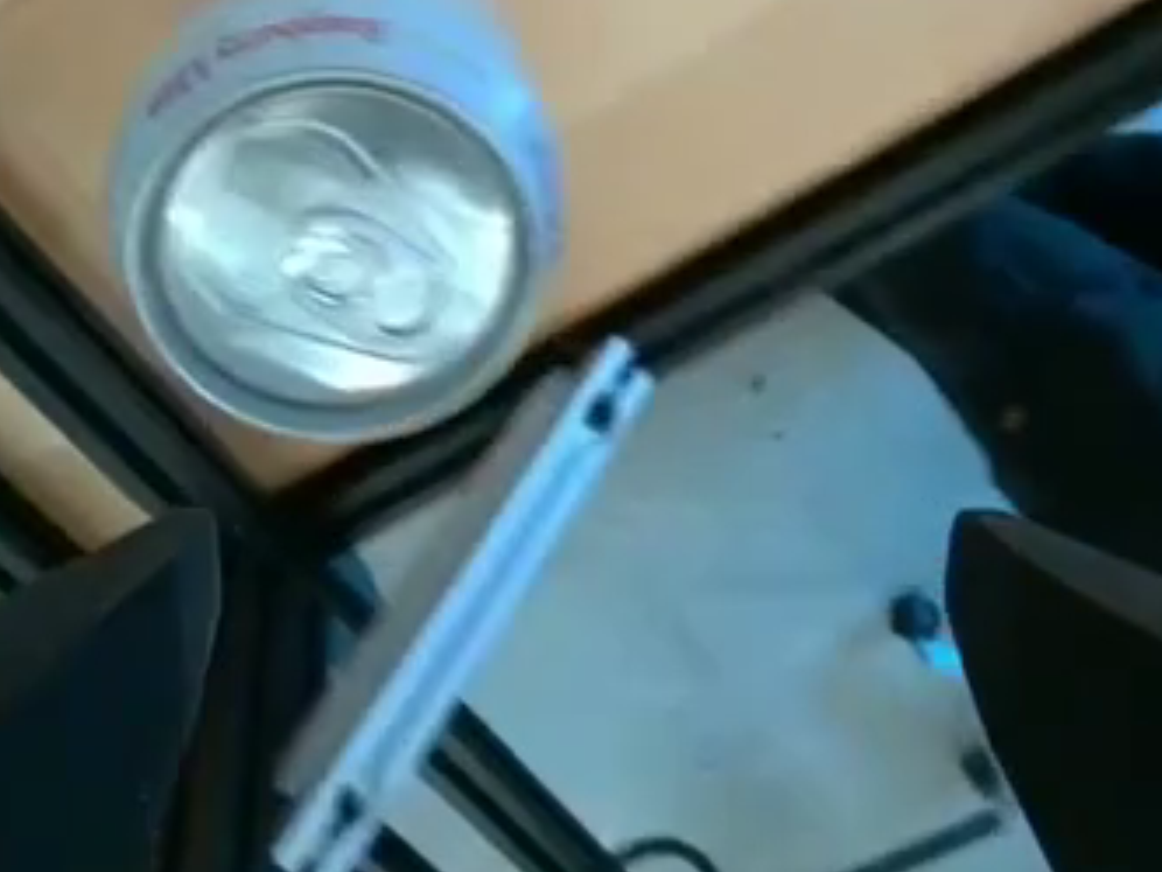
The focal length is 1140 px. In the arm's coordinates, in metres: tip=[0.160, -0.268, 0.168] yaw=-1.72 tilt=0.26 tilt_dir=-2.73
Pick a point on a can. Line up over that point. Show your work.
Can: pixel (337, 155)
Where the gripper would land: (476, 252)
Gap right in the image ≈ -0.019 m
Gap up in the image ≈ 0.016 m
Image right, in the arm's axes = (cos(yaw), sin(yaw)) = (cos(-1.72), sin(-1.72)) = (-0.149, -0.989)
Image up, in the arm's axes = (-sin(yaw), cos(yaw)) = (0.989, -0.149)
Move = gap right * image right + gap up * image up = -0.019 * (-0.149, -0.989) + 0.016 * (0.989, -0.149) = (0.019, 0.016) m
New position = tip + move = (0.160, -0.268) + (0.019, 0.016) = (0.179, -0.252) m
Distance to move = sqrt(0.019^2 + 0.016^2) = 0.025 m
Lined up before the move (within 0.02 m)? 0.025 >= 0.02, so no
